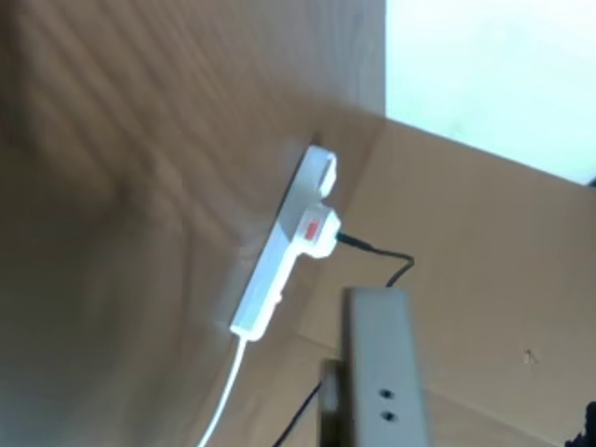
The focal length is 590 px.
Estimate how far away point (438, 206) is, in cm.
100.2
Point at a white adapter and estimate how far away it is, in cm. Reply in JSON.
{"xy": [307, 224], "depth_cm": 57.7}
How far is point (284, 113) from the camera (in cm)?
50.0
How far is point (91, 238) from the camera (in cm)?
28.7
